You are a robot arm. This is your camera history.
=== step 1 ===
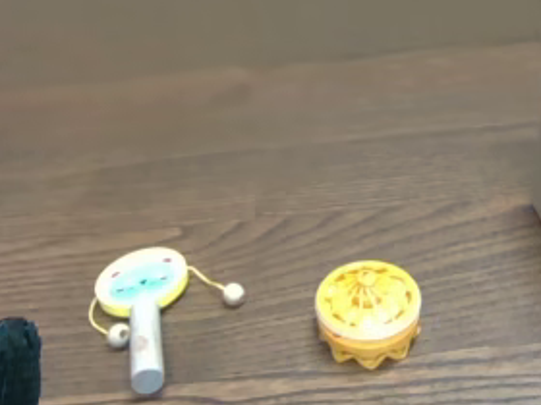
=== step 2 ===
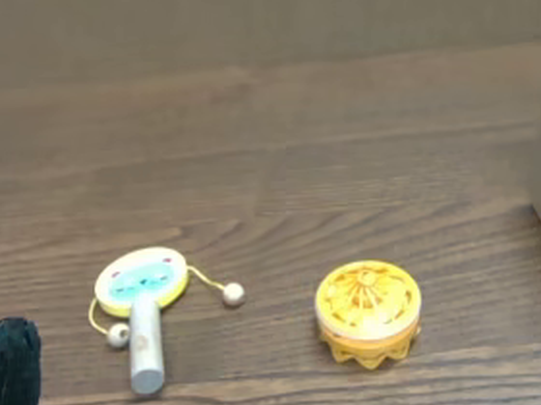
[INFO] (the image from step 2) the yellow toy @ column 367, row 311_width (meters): 0.05
